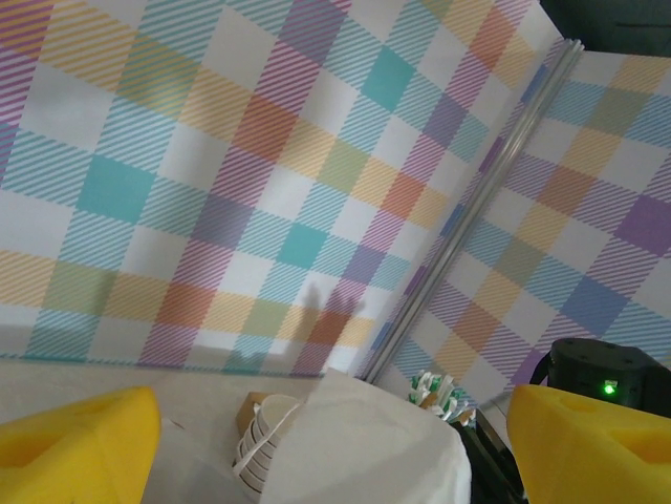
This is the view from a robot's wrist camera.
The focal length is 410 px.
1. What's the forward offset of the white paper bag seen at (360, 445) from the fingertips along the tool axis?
About 7.8 cm.
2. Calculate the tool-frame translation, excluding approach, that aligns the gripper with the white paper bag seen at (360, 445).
1.5 cm right and 10.8 cm down.
